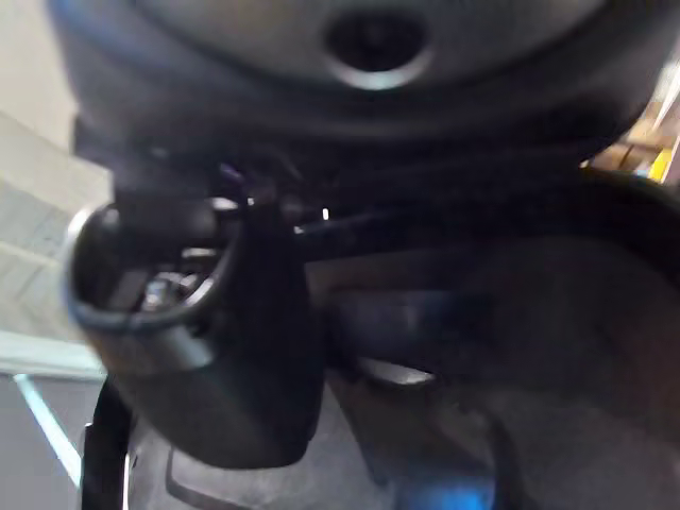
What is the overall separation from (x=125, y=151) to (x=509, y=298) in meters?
0.115

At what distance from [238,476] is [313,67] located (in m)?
0.114

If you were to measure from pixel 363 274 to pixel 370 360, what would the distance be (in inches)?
1.33

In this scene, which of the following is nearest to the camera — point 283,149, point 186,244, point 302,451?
point 283,149

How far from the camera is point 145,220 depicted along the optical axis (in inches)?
2.42

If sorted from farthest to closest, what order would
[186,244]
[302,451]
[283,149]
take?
[302,451] > [186,244] > [283,149]

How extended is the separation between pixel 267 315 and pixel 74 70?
4.8cm

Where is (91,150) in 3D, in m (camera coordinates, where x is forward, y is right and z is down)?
(0.062, -0.049, -0.021)

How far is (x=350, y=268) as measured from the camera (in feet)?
0.299

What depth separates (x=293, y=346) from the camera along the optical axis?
0.069 m

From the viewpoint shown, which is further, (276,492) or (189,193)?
(276,492)

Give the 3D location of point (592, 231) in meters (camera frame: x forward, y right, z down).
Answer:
(0.105, 0.080, -0.010)

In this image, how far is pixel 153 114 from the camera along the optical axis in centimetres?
4.3

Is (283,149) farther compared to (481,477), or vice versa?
(481,477)

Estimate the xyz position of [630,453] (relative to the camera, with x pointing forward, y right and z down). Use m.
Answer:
(0.091, 0.082, 0.056)

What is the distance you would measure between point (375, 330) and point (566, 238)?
7.2 cm

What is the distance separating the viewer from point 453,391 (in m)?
0.106

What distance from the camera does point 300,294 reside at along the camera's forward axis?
2.60 inches

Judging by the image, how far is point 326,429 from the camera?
0.105 metres

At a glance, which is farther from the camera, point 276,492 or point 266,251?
point 276,492

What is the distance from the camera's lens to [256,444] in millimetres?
72

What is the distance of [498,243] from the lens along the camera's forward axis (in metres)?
0.112

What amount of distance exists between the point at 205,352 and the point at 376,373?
0.220ft
